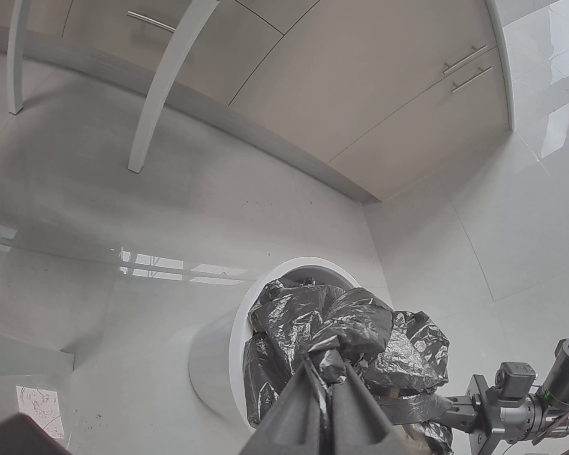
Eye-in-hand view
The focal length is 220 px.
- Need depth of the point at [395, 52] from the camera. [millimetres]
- Roughly 420 mm
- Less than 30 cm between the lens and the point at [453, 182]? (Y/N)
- N
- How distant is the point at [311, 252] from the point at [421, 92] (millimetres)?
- Roughly 582 mm
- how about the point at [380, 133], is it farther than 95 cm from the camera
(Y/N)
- N
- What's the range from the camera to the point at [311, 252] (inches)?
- Roughly 26.6 in
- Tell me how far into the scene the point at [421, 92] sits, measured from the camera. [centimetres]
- Roughly 51.2 cm
